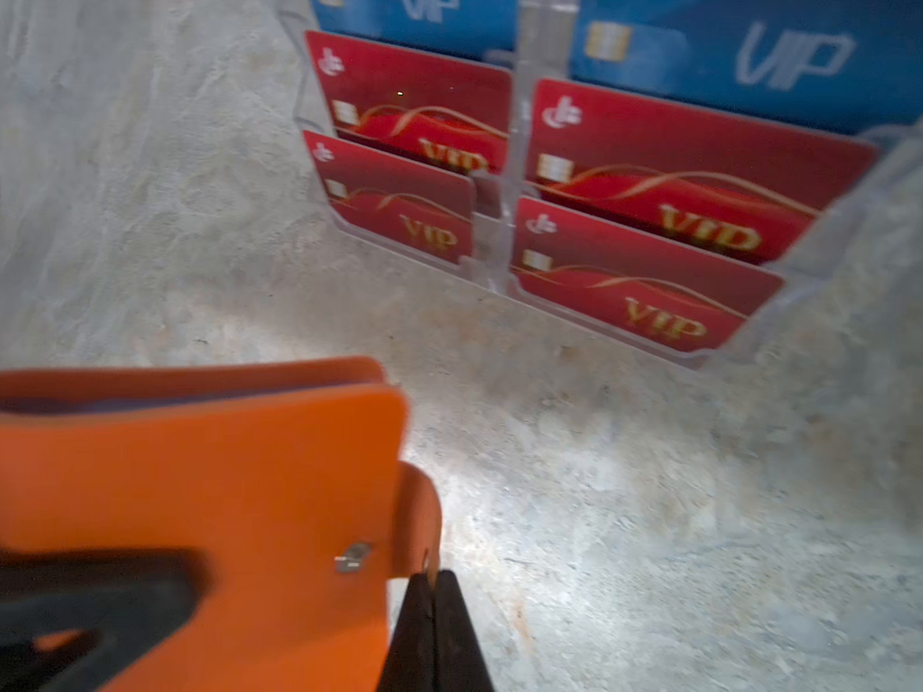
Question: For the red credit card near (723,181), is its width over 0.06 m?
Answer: No.

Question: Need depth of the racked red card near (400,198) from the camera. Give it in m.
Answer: ~0.175 m.

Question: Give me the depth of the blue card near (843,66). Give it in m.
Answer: ~0.092 m.

